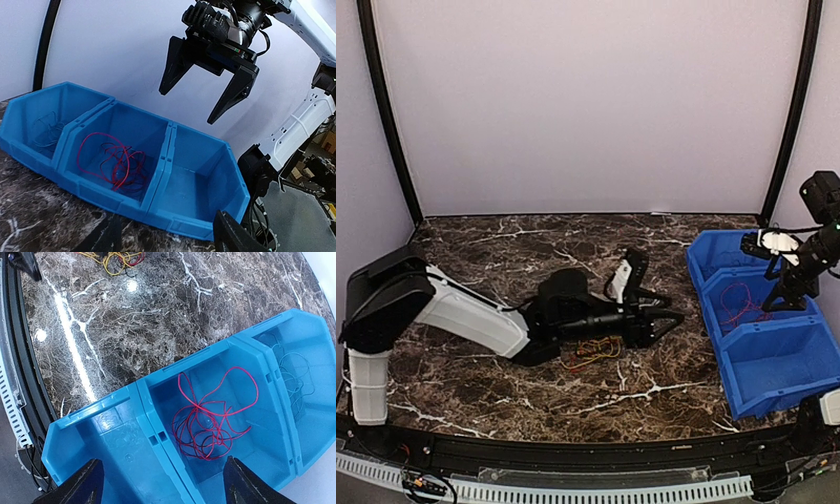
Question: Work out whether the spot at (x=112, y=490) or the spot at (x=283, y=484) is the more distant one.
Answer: spot at (x=112, y=490)

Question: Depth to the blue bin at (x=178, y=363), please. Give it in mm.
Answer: 243

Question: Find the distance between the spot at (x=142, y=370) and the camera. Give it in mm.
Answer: 293

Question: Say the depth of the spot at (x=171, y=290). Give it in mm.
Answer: 294

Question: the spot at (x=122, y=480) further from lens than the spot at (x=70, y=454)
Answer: yes

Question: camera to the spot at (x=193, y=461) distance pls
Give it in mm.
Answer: 296

